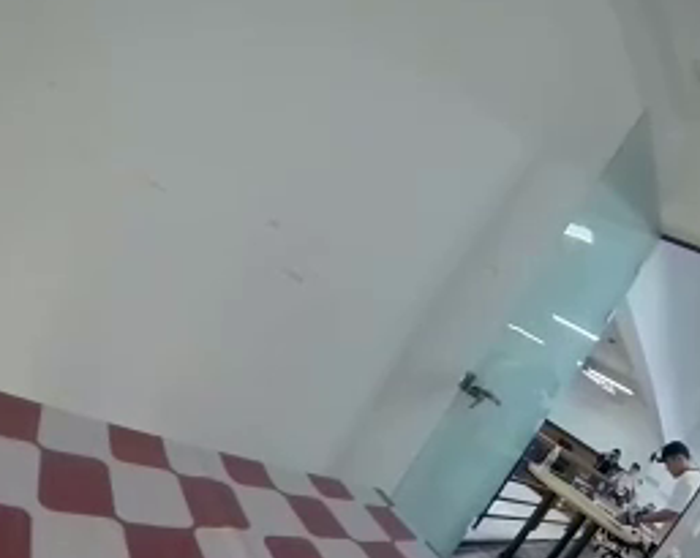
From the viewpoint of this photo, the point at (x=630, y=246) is 1812 mm away.
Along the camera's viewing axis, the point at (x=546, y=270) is 1520 mm out.
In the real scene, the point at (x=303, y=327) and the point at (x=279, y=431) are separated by 320 mm, point to point.
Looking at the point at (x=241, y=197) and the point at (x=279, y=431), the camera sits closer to the point at (x=241, y=197).
